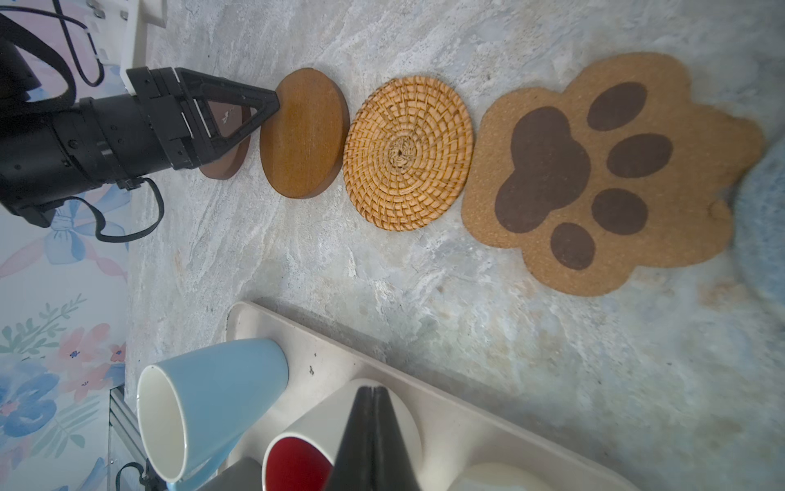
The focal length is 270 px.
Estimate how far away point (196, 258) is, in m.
0.384
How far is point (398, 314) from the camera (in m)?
0.219
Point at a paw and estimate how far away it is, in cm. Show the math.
Pixel: (612, 170)
Edge pixels: (579, 75), (641, 264)
Span in the image = √((641 − 579)² + (264 − 75)²) = 199 px
Physical span ≈ 9.9 cm
Distance = focal length × physical span ÷ span in the image = 270 × 9.9 ÷ 199 = 13.4 cm
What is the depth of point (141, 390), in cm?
23.0
